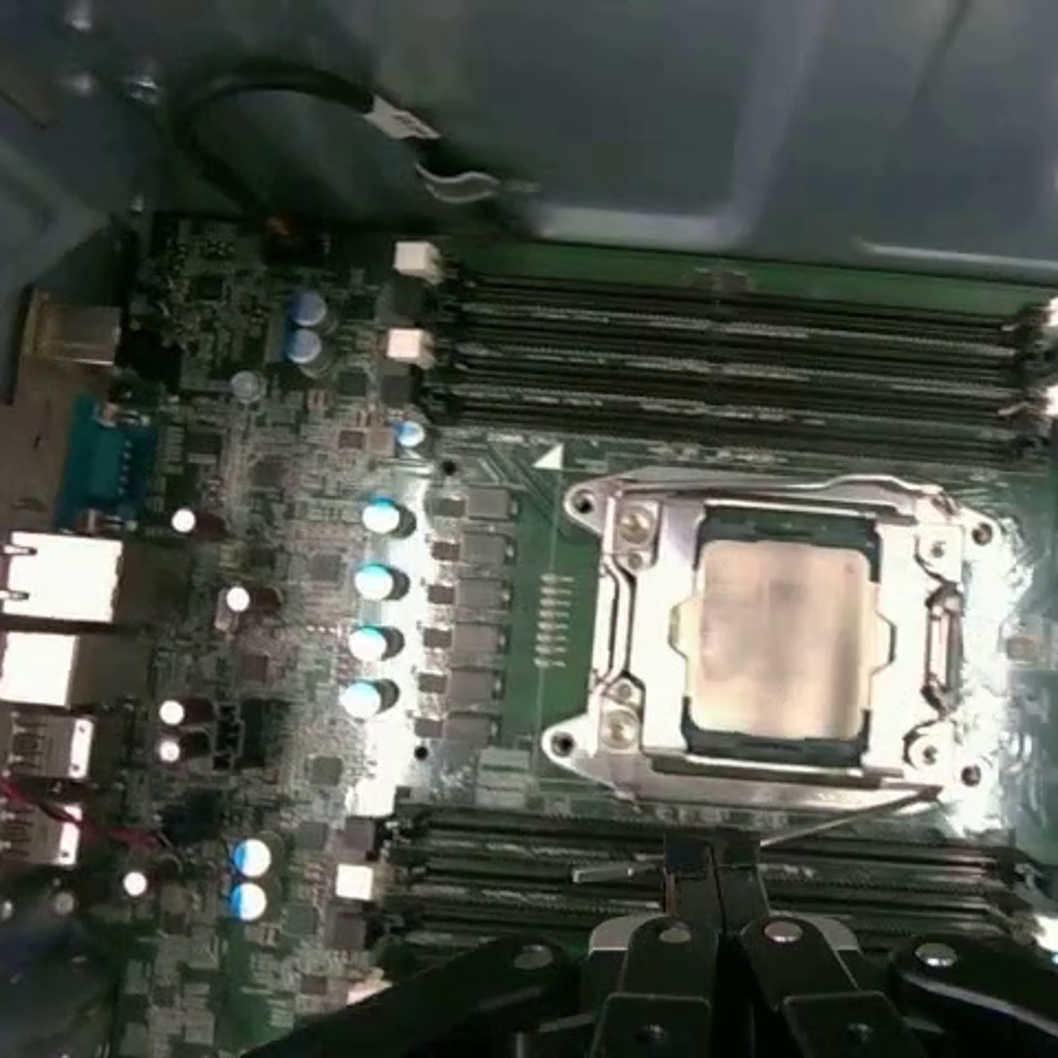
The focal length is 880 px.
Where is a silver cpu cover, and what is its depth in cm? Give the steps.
Position in the image: (779, 622)
Edges: (597, 626), (960, 651)
Apparent size = sqrt((960 - 597)^2 + (651 - 626)^2) = 364 px
Physical size ≈ 8.3 cm
Depth = focal length * physical size / apparent size = 880 * 8.3 / 364 = 20.1 cm
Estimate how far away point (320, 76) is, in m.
0.156
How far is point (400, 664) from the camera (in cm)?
20.0
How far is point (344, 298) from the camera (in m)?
0.209
